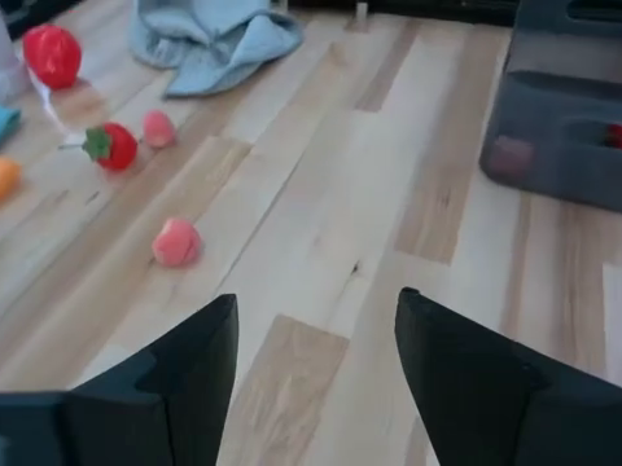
Panning which way, right or left, would be a mistake if you want the tub located at (586, 136) centred in the shot?
[A] right
[B] left

B

If you faced the camera, which of your ears, right or left, would be farther from the strawberry located at (114, 145)?
[A] left
[B] right

A

